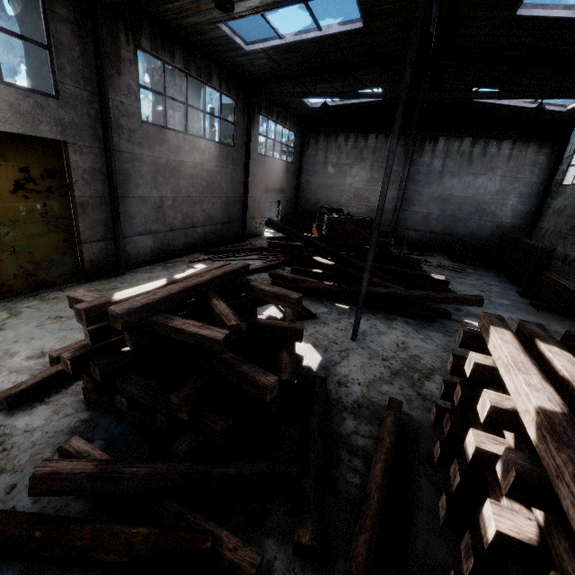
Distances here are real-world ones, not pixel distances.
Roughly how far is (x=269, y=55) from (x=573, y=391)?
13.9 m

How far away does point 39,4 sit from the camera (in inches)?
255

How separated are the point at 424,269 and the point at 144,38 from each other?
13.8 metres

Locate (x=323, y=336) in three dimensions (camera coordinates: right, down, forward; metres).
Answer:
(0.90, 1.21, 7.11)

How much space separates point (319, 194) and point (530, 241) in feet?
44.4

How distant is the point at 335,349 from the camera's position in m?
6.58

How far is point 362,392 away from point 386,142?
63.6 ft

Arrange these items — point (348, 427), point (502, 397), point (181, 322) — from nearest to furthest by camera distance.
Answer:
point (502, 397) → point (181, 322) → point (348, 427)

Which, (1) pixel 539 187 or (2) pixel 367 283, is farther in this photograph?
(1) pixel 539 187

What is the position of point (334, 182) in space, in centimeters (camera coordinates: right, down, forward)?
(356, -790, 2170)

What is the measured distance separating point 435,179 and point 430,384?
17.7 m

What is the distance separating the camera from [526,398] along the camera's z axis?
2.41 metres

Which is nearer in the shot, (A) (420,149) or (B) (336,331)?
(B) (336,331)

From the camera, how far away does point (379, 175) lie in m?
20.4

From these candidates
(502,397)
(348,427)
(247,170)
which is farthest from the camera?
(247,170)

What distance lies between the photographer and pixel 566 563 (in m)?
1.72

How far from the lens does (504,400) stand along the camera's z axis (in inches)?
104

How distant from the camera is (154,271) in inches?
405

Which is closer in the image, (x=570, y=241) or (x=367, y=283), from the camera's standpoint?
(x=367, y=283)

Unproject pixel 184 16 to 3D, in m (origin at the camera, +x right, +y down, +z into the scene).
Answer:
(-3.22, -8.47, 8.99)

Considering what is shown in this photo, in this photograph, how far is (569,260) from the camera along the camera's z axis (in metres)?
13.5

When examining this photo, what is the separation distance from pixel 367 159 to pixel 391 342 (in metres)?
17.2

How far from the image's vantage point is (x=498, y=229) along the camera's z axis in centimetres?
1866
